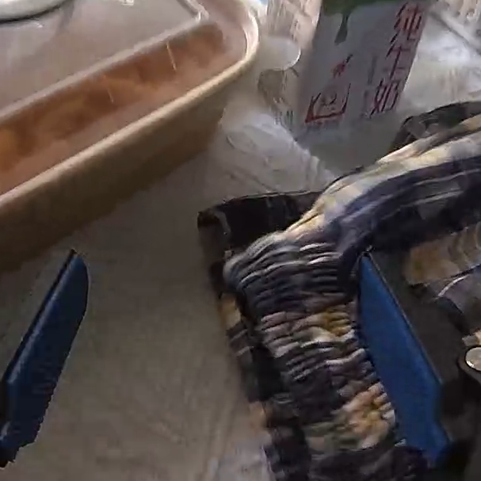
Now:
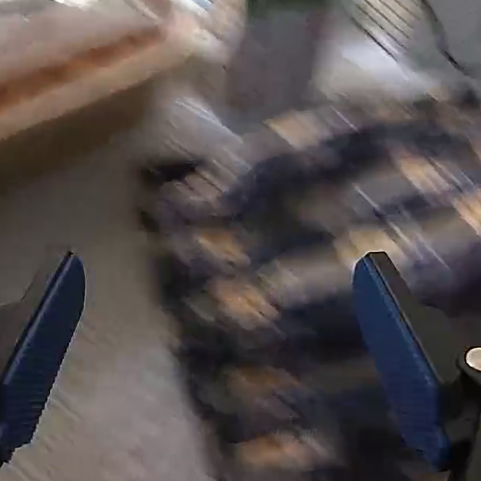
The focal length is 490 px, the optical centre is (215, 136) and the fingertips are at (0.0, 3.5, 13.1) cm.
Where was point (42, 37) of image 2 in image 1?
[73, 52]
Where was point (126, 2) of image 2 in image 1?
out of view
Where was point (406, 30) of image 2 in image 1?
out of view
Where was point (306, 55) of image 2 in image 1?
[392, 55]
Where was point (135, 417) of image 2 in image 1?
[204, 477]
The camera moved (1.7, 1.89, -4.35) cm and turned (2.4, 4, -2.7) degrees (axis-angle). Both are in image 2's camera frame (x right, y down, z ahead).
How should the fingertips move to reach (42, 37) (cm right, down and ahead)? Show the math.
Same point in image 1: (73, 52)
Lens distortion: too large to triangulate
Depth ≈ 20.4 cm
Right of the camera ≈ -7.7 cm
Down from the camera ≈ -4.4 cm
Offset = (right, down, depth) - fingertips = (-7.7, -4.4, 20.4) - (0.0, 3.5, 13.1) = (-7.7, -7.9, 7.3) cm
Between the fingers? no
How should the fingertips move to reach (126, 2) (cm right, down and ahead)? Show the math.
Same point in image 1: out of view, so can't triangulate
Depth ≈ 23.5 cm
Right of the camera ≈ -4.5 cm
Down from the camera ≈ -6.7 cm
Offset = (right, down, depth) - fingertips = (-4.5, -6.7, 23.5) - (0.0, 3.5, 13.1) = (-4.5, -10.2, 10.4) cm
Between the fingers? no
